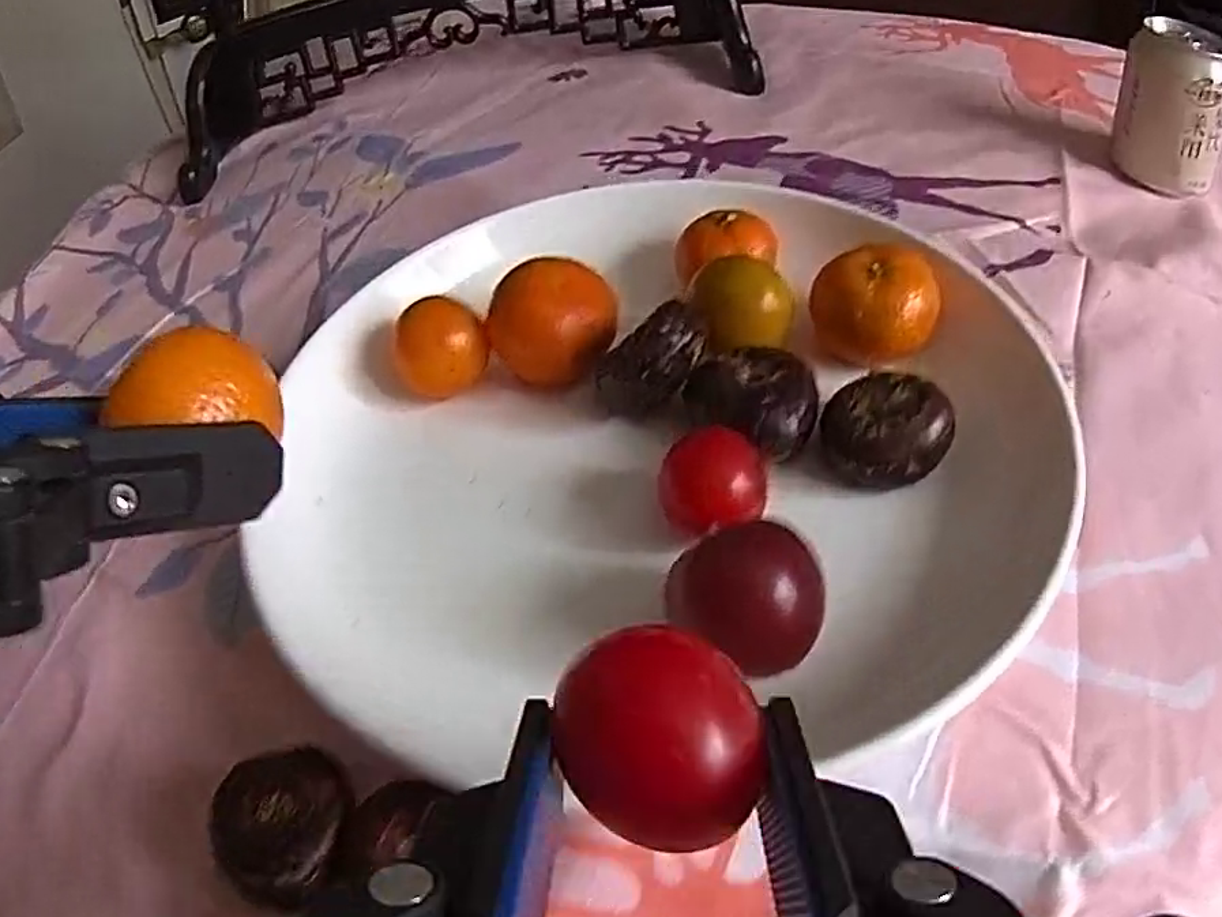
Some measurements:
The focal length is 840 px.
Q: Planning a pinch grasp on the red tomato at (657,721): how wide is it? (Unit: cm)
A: 2.8cm
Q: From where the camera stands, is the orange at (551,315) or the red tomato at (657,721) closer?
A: the red tomato
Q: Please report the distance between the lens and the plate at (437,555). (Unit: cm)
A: 24.7cm
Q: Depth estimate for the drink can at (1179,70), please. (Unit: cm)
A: 32.0cm
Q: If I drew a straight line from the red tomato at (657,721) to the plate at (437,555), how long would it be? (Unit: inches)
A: 6.2in
